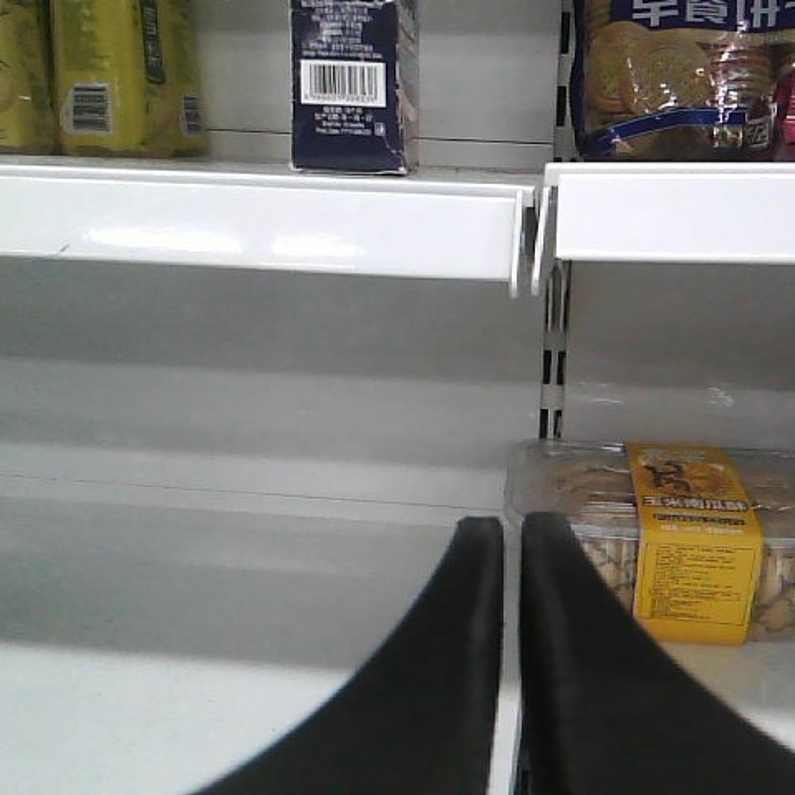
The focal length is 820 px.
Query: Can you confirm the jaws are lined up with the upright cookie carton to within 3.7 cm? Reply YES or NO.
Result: NO
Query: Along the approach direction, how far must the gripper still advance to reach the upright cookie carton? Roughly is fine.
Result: 22 cm
